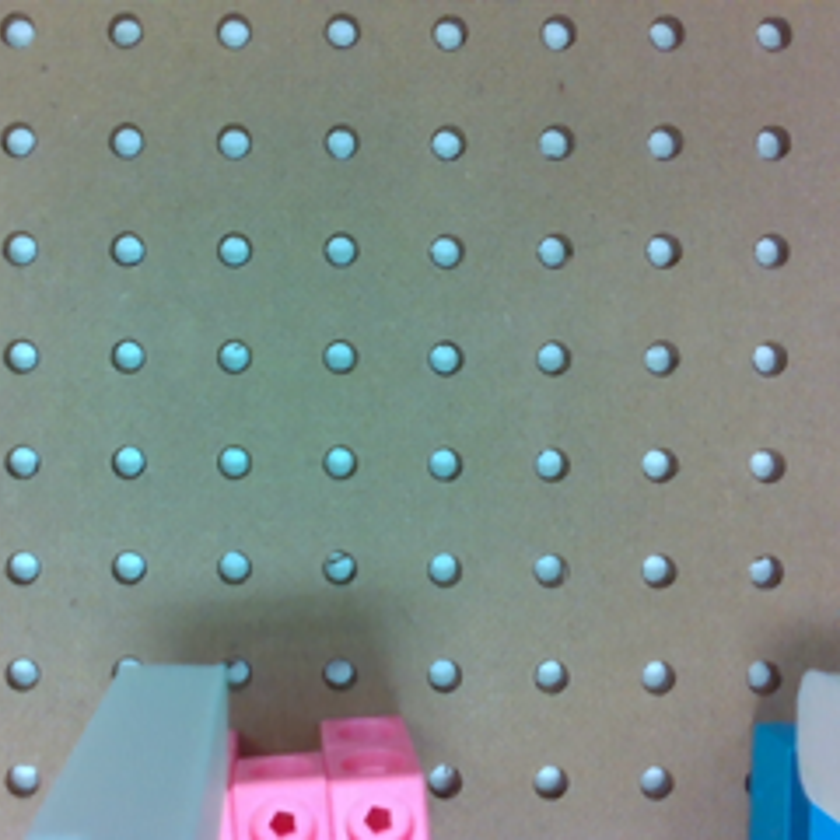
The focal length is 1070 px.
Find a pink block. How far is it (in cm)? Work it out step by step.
Pixel: (376, 775)
Endpoints: (325, 783), (420, 775)
Size in the image = √((420 − 325)² + (783 − 775)²) = 95 px
Real size ≈ 1.9 cm
Distance = focal length × real size / size in the image = 1070 × 1.9 / 95 = 21.4 cm
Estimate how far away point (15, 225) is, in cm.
25.3
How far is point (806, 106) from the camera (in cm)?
25.3
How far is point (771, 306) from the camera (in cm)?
25.4
